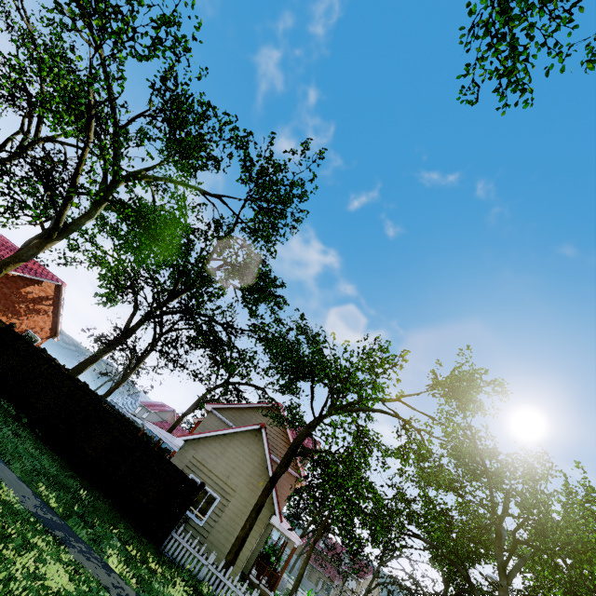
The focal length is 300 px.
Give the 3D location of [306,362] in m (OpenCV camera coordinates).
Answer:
(0.46, 3.40, 15.64)

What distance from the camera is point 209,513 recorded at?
15031mm

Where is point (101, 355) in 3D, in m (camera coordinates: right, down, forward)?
(-17.70, 5.15, 26.78)

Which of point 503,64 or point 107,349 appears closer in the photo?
point 503,64

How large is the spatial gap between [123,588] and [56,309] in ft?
86.7

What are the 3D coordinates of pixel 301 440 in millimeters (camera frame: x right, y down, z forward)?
(150, 6566, 13688)

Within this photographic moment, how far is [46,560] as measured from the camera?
614cm

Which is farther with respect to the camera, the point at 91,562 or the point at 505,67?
the point at 505,67

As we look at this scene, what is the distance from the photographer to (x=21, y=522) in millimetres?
6418

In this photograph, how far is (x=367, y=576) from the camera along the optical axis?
192 feet

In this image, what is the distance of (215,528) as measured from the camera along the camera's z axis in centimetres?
1476

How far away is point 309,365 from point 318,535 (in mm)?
26500

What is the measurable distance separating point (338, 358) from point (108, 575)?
8.41m

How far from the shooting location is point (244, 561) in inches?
562

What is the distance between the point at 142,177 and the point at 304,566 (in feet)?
120

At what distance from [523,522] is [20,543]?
14.6 m

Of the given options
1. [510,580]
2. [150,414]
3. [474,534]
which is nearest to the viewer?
[510,580]

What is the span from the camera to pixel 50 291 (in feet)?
82.1

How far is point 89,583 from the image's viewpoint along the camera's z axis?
6.46 m

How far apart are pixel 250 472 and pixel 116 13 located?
736 inches

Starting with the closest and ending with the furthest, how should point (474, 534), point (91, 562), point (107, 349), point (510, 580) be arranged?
point (91, 562) < point (510, 580) < point (474, 534) < point (107, 349)

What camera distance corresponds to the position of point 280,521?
15.2 m

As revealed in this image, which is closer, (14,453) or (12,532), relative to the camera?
(12,532)
